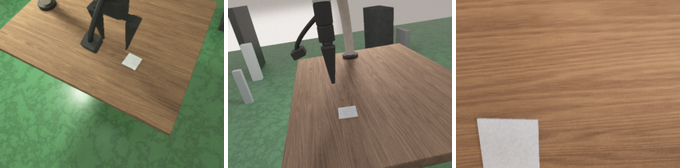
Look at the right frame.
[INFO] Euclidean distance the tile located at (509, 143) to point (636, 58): 0.15 m
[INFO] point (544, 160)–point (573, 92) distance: 0.08 m
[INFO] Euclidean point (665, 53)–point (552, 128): 0.13 m
